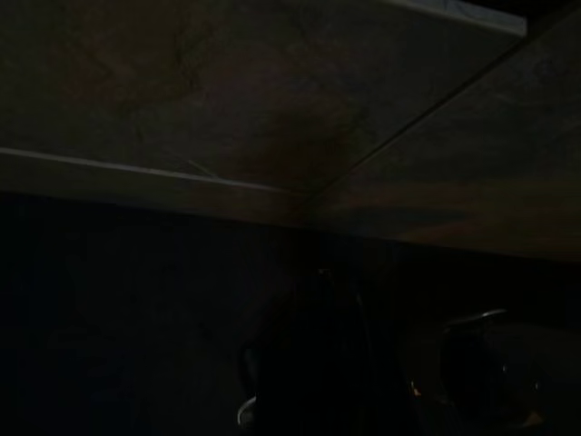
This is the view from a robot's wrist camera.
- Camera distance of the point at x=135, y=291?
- About 60.5 cm.
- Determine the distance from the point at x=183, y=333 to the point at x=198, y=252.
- About 14.0 cm.
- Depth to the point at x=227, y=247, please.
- About 65.7 cm.
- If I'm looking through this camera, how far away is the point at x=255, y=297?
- About 66.5 cm.
